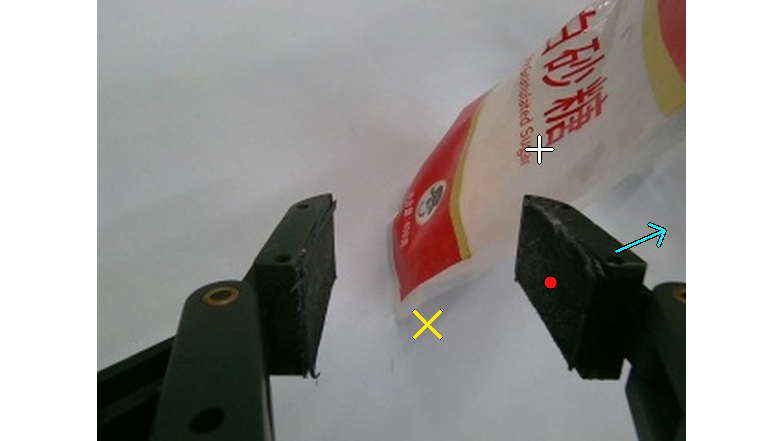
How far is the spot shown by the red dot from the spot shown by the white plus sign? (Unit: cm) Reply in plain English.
Around 5.8 cm, point to point.

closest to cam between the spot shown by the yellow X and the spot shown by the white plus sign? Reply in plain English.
It's the spot shown by the white plus sign.

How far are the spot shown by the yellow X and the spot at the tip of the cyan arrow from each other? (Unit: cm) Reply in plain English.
Roughly 25.0 cm in a straight line.

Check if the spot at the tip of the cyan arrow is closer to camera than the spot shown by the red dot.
Nope

